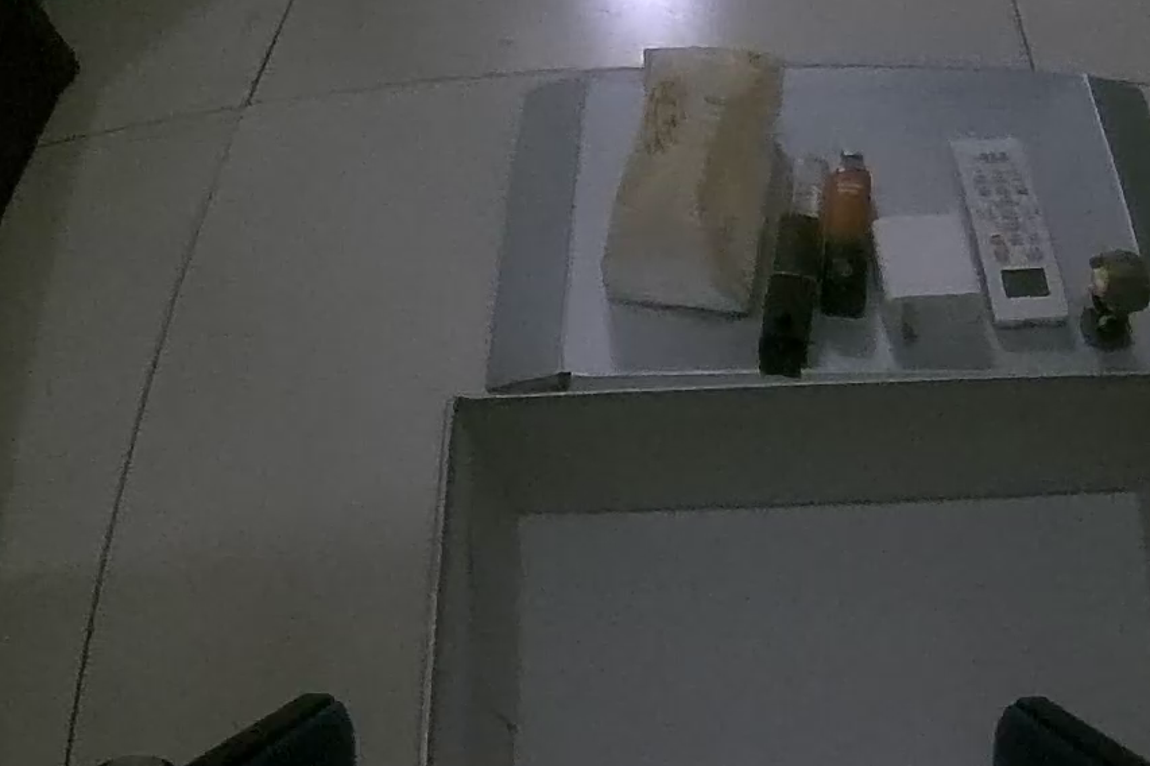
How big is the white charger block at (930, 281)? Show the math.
Real span: about 7.9 cm
Edges: (920, 214), (940, 345)
Span in pixels = sqrt((940 - 920)^2 + (345 - 214)^2) = 133 px
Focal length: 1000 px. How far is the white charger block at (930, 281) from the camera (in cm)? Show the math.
Distance = focal length * real span / span in pixels = 1000 * 7.9 / 133 = 59.4 cm
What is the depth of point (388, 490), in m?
0.563
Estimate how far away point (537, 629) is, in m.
0.527
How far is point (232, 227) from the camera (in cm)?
65.9
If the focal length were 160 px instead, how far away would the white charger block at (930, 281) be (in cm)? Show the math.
Distance = focal length * real span / span in pixels = 160 * 7.9 / 133 = 9.5 cm
